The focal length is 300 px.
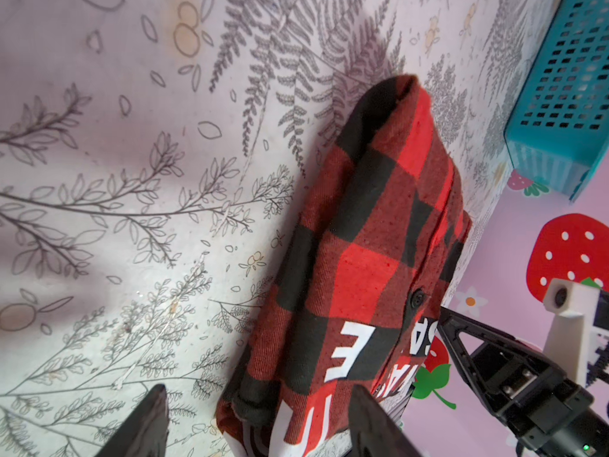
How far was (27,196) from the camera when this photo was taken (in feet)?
0.225

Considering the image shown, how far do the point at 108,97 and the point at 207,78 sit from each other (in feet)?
0.108

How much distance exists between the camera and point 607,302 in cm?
28.9

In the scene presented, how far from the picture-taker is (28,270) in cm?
7.4

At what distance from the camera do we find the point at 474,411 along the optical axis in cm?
68.4

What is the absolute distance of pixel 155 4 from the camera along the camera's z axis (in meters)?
0.078

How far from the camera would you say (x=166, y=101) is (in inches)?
3.49

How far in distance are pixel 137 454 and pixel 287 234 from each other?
112 mm

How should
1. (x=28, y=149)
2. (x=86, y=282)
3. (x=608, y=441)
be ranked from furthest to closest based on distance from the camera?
1. (x=608, y=441)
2. (x=86, y=282)
3. (x=28, y=149)

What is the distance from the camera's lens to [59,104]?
0.223 ft

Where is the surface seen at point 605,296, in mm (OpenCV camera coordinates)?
(248, 53, 288)

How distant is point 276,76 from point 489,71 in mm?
295

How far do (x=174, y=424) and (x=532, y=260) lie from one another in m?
0.743

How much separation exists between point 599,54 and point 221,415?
1.761 feet

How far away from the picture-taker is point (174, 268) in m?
0.112

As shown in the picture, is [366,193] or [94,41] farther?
[366,193]

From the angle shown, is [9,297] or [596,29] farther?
[596,29]

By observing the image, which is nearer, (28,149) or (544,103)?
(28,149)

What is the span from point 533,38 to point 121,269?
1.674ft

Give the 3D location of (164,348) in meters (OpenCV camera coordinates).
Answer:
(-0.062, 0.049, 0.122)

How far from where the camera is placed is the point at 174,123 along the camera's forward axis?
0.093 meters

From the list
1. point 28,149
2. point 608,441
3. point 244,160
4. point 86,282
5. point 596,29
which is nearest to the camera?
point 28,149

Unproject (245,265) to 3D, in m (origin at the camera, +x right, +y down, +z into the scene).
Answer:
(-0.030, 0.018, 0.144)
